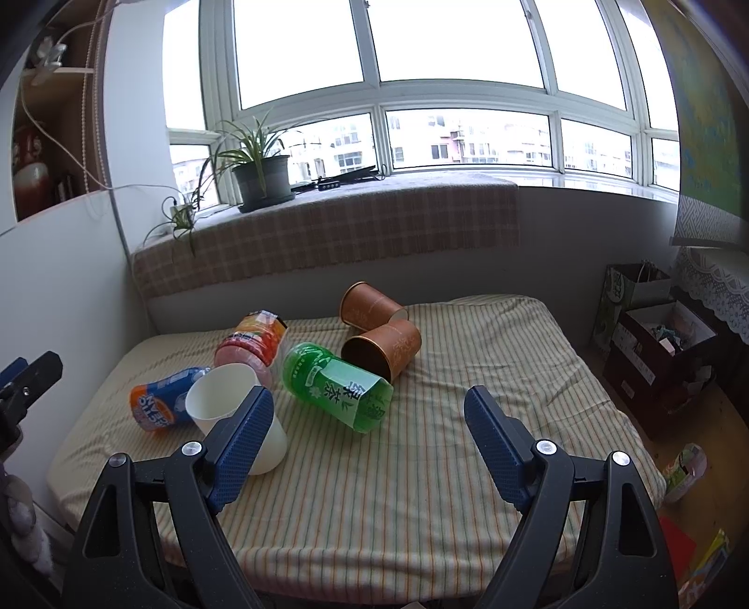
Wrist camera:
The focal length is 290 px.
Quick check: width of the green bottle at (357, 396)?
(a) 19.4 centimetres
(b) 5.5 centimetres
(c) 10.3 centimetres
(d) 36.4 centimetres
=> (b)
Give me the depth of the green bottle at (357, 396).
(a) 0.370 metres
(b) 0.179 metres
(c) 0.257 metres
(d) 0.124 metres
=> (c)
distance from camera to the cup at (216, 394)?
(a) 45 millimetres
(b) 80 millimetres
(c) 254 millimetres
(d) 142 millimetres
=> (c)
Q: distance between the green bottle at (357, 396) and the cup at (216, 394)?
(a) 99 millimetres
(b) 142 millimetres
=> (b)
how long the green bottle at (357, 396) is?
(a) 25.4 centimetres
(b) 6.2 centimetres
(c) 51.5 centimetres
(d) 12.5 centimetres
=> (d)
